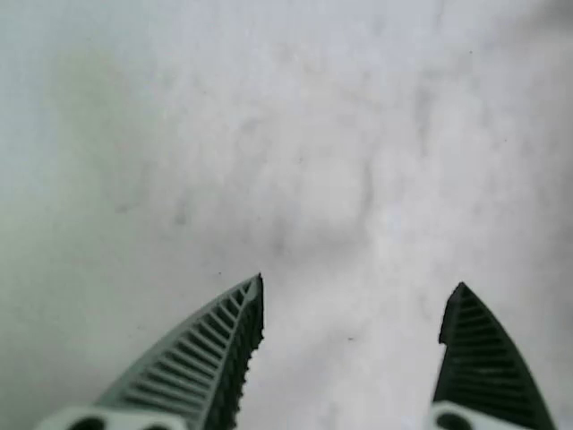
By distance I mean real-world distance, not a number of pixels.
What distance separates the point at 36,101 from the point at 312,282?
15.4cm

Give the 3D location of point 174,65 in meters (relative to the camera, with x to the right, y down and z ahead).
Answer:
(-0.050, -0.067, 0.181)

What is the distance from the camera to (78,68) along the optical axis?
0.19m

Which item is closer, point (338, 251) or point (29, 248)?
point (338, 251)

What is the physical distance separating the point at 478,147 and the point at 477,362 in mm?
98

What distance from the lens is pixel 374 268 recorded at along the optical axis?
161 mm

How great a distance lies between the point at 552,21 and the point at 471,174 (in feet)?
0.23

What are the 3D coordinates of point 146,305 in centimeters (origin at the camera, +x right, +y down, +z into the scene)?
(-6.0, 3.8, 17.4)

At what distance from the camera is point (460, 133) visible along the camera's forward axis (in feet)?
0.53

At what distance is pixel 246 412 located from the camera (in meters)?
0.16

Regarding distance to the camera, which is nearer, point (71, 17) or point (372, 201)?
point (372, 201)

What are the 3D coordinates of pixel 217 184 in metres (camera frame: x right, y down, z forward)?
(-0.030, -0.013, 0.174)

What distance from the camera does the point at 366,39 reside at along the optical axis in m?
0.17

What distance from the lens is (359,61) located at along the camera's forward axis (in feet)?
0.55

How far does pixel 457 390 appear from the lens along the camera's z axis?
0.274ft

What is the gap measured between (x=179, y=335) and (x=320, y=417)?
0.09 metres

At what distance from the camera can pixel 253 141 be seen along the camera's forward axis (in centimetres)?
17.3

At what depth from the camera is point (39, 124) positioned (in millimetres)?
189

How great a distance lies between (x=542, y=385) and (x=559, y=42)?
13.1cm

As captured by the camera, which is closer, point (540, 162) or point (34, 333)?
point (540, 162)

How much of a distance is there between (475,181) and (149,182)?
136 mm
